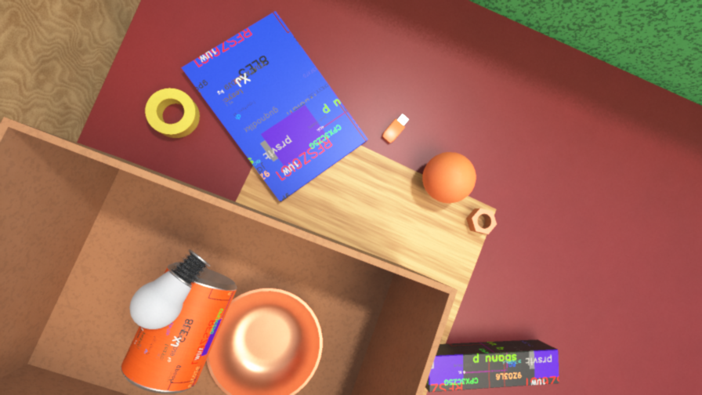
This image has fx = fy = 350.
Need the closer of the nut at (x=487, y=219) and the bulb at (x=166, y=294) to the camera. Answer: The bulb
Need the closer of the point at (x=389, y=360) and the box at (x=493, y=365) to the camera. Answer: The point at (x=389, y=360)
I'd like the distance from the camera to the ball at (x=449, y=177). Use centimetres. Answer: 41.8 centimetres
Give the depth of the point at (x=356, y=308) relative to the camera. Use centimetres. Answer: 45.2 centimetres
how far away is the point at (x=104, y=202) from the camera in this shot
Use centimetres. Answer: 41.6 centimetres
